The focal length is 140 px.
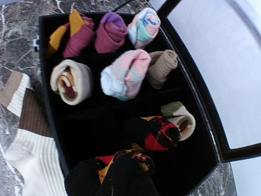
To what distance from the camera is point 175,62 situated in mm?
230

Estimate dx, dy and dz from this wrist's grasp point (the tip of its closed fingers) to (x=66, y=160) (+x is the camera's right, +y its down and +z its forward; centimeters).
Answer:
(-6.5, 1.4, 3.6)

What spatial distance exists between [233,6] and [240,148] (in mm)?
344

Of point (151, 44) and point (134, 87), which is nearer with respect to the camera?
point (134, 87)

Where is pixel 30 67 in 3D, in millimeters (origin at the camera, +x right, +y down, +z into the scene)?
(-182, -58, 217)

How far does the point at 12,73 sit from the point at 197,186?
368mm

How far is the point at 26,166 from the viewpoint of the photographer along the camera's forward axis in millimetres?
152

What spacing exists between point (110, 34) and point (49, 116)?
0.500 ft

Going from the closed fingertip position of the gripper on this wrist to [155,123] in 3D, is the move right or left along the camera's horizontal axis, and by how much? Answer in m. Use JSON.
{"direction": "right", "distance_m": 0.038}

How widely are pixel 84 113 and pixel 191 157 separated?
0.21 meters

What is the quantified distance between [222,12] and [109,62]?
13.46 inches

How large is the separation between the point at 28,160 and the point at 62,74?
0.450 feet

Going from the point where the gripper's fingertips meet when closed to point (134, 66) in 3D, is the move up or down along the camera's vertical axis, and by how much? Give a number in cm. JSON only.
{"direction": "up", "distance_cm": 9.2}

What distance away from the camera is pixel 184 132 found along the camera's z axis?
0.19m

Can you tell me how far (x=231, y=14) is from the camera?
25.3 centimetres

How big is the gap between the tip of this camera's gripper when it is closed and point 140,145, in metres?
0.11

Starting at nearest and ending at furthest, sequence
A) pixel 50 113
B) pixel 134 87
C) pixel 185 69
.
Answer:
pixel 50 113
pixel 134 87
pixel 185 69

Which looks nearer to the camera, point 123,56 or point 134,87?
point 123,56

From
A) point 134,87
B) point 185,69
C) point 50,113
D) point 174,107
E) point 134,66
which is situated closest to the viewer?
point 50,113

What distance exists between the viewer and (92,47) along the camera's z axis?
0.23 m

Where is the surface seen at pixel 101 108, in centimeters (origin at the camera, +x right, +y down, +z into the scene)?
(-3.5, 1.3, 18.5)

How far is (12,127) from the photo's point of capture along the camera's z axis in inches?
6.80

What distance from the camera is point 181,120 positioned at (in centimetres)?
19.6

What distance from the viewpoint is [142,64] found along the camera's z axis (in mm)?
171

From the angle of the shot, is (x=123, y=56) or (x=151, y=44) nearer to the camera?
(x=123, y=56)

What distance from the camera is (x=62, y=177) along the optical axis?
0.17 meters

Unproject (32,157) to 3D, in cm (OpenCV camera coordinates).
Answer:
(-13.9, 8.8, 16.0)
